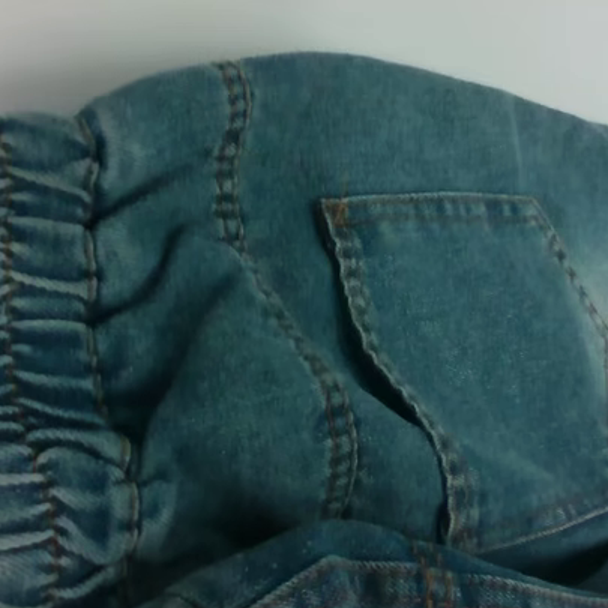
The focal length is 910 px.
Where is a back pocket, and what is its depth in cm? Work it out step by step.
Position in the image: (473, 316)
Endpoints: (429, 194), (562, 527)
Size in the image = sqrt((562 - 429)^2 + (527 - 194)^2) = 359 px
Real size ≈ 11.0 cm
Distance = focal length * real size / size in the image = 910 * 11.0 / 359 = 27.9 cm
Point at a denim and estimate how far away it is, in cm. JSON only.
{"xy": [320, 352], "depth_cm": 23.9}
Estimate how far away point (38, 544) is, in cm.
18.4
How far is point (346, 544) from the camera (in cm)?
21.4
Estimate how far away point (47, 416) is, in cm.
19.2
